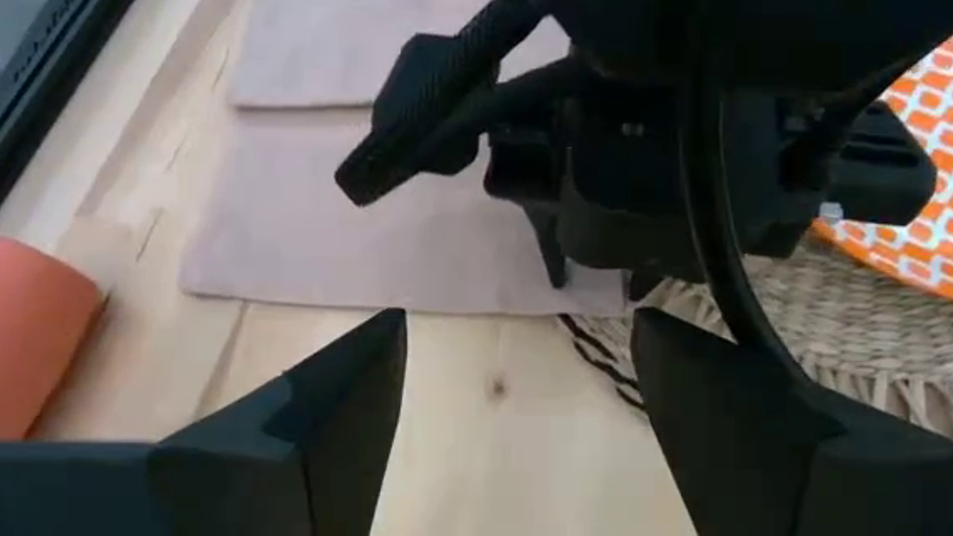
Project the fingertip-to-beige napkin at pixel (336, 20) vector onto the approach axis: how long is it? Answer: Around 0.300m
In the image, to point at the woven placemat at pixel (898, 346), up or down for the end effector? Answer: Down
Tell the distance of the fingers tips to the orange cup. Answer: Around 0.256m
